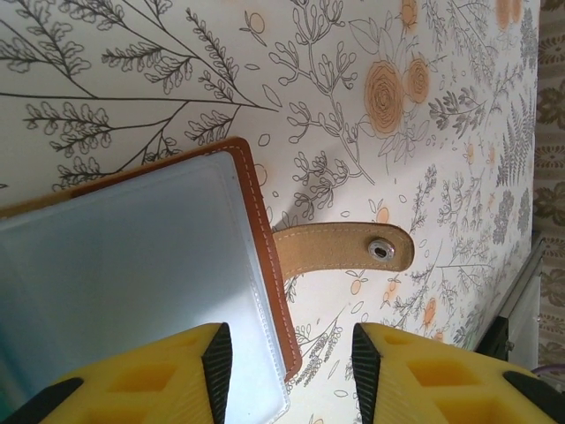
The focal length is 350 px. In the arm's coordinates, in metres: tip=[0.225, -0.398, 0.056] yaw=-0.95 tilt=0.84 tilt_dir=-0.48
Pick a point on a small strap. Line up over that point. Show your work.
Small strap: pixel (309, 247)
Where the gripper would land: (226, 309)
Gap right in the image ≈ 0.041 m
Gap up in the image ≈ 0.014 m
Image right, in the arm's axes = (cos(yaw), sin(yaw)) = (cos(-0.95), sin(-0.95)) = (0.582, -0.813)
Image up, in the arm's axes = (-sin(yaw), cos(yaw)) = (0.813, 0.582)
Move = gap right * image right + gap up * image up = 0.041 * (0.582, -0.813) + 0.014 * (0.813, 0.582) = (0.035, -0.025) m
New position = tip + move = (0.225, -0.398) + (0.035, -0.025) = (0.260, -0.423) m
Distance to move = sqrt(0.035^2 + (-0.025)^2) = 0.043 m
Already lined up (within 0.02 m)? 0.043 >= 0.02, so no
